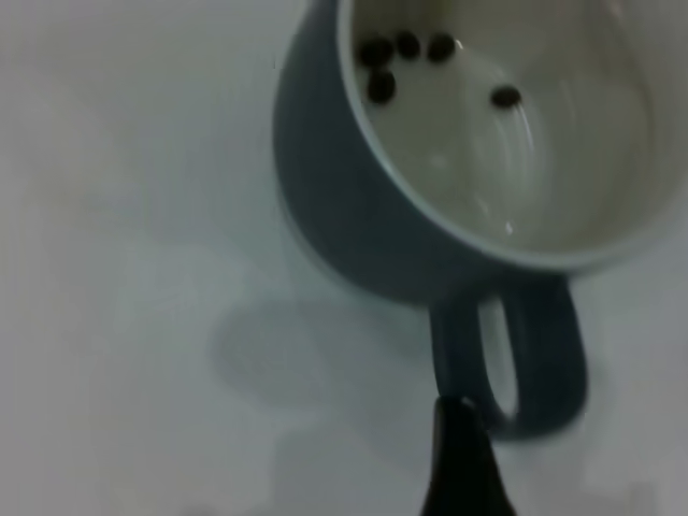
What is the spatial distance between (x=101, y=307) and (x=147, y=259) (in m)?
0.02

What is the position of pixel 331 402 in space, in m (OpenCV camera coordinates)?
(-0.002, 0.045, 0.212)

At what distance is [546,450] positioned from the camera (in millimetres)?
224

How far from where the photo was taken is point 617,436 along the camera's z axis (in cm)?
23.0

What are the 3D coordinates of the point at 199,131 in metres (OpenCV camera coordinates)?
(-0.044, -0.042, 0.209)

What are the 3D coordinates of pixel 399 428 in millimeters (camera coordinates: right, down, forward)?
(20, 54, 215)

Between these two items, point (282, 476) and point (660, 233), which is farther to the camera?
point (660, 233)

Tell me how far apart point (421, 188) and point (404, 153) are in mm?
13

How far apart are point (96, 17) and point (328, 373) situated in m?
0.13

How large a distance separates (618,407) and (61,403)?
0.602 ft

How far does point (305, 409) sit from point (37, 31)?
0.14 meters

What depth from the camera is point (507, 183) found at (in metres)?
0.22

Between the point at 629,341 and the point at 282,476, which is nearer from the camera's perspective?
the point at 282,476

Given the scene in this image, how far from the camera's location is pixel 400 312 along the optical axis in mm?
218

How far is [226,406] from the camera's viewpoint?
206 millimetres

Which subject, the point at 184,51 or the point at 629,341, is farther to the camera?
the point at 629,341

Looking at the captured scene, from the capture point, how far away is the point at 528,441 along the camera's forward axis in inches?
8.75

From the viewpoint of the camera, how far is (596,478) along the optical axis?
227 mm

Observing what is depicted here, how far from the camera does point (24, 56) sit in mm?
201

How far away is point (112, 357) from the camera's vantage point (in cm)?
20.0

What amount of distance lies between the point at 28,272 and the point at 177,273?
0.141 feet
